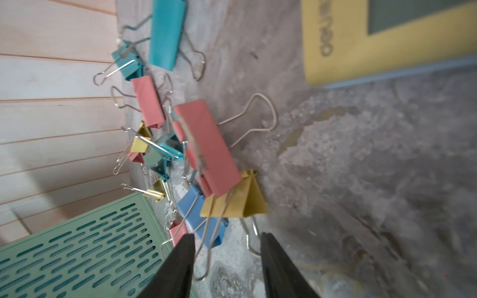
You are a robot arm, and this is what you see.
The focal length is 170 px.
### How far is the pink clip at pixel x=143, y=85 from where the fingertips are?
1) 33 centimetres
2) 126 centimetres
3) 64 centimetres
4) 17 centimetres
4) 17 centimetres

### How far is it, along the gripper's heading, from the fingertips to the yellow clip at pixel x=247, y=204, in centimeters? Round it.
1 centimetre

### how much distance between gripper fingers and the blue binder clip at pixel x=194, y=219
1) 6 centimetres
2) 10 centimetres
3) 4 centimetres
1) 6 centimetres

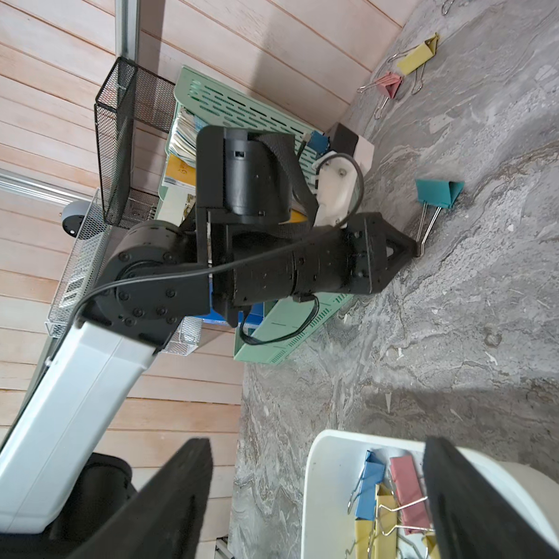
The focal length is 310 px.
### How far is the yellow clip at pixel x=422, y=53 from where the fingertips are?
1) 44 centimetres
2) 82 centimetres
1) 44 centimetres

